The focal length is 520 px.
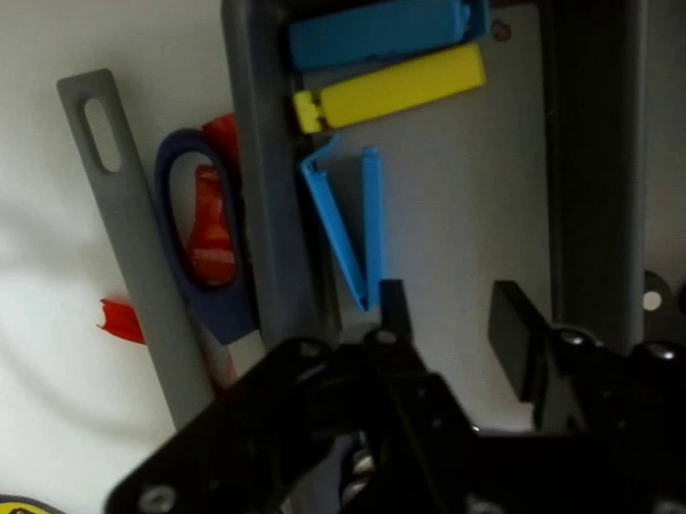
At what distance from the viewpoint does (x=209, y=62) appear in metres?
0.187

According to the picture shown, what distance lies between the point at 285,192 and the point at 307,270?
0.099ft

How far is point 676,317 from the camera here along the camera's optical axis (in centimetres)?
19.3

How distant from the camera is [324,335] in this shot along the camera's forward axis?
0.194m

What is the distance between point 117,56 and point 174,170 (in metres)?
0.043

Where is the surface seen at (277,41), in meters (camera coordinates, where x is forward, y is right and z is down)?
(0.158, -0.020, -0.064)

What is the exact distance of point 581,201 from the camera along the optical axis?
0.179m

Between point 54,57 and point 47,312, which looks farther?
point 47,312

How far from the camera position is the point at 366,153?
175 millimetres

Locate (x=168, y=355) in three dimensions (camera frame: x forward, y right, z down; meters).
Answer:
(0.204, -0.068, 0.038)

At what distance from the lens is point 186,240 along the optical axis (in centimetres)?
20.2

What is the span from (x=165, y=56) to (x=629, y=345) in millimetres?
188

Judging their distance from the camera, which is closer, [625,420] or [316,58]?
[625,420]

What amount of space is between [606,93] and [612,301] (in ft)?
0.222

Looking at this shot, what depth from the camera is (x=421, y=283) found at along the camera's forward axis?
20.1 centimetres

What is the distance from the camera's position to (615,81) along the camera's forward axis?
0.507 ft

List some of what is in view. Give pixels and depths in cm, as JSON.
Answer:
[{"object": "thicker blue clip", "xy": [376, 31], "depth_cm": 15.5}, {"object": "flat grey handle", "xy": [141, 249], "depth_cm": 19.3}, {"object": "thin blue clip", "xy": [373, 214], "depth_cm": 17.7}, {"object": "yellow clip", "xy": [401, 87], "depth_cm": 17.2}, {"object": "dark grey utensil box", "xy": [269, 214], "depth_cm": 15.2}]

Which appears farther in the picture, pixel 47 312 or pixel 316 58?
pixel 47 312
